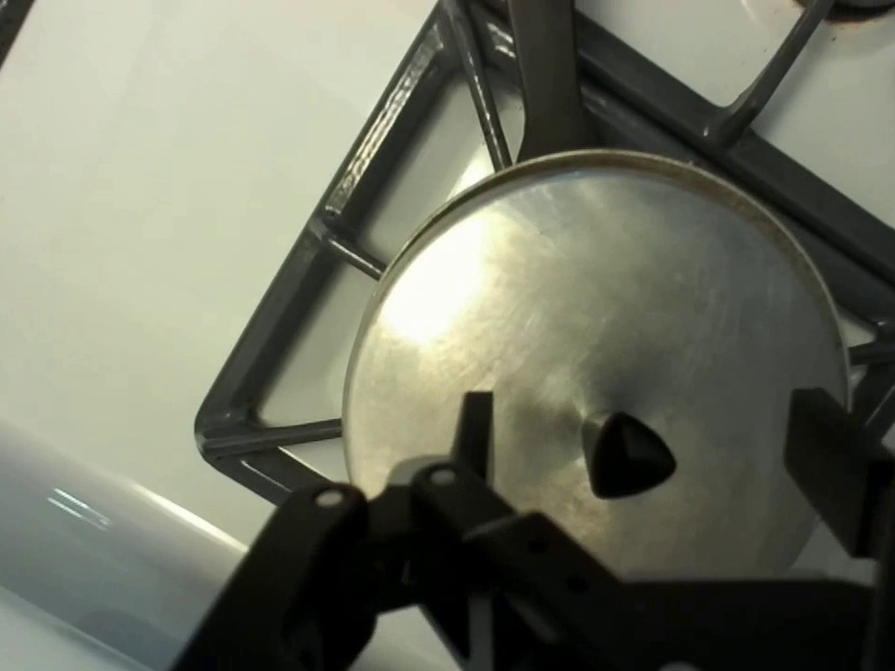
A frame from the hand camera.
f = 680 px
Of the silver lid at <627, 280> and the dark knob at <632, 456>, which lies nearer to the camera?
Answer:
the dark knob
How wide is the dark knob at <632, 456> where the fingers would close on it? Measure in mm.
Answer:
about 21 mm
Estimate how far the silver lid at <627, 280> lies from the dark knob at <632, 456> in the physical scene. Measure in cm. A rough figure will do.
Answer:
about 5 cm
